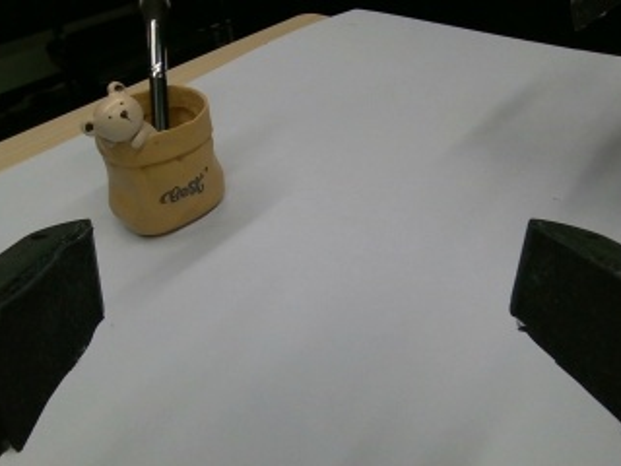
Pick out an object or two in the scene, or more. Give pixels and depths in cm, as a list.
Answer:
- brush handle (156,66): 27.5 cm
- pot (162,167): 26.0 cm

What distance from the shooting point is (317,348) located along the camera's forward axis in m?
0.23

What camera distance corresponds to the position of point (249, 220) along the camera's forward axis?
0.30 m

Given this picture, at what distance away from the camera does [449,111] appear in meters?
0.41

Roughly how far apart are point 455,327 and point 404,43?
41.5cm

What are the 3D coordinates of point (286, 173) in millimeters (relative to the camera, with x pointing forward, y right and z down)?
(343, -20, -48)

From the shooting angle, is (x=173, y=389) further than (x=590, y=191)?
No

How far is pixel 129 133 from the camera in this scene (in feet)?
0.77

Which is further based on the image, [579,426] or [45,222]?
[45,222]

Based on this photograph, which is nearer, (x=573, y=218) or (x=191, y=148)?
(x=191, y=148)

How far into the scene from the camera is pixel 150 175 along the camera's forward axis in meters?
0.26

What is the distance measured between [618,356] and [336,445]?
146mm

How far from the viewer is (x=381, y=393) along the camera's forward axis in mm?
211

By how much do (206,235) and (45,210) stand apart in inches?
5.45

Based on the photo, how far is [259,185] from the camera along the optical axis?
1.090ft

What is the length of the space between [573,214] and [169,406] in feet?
0.94

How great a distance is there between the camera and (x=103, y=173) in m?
0.35

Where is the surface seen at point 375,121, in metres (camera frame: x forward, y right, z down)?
(0.398, 0.060, -0.104)
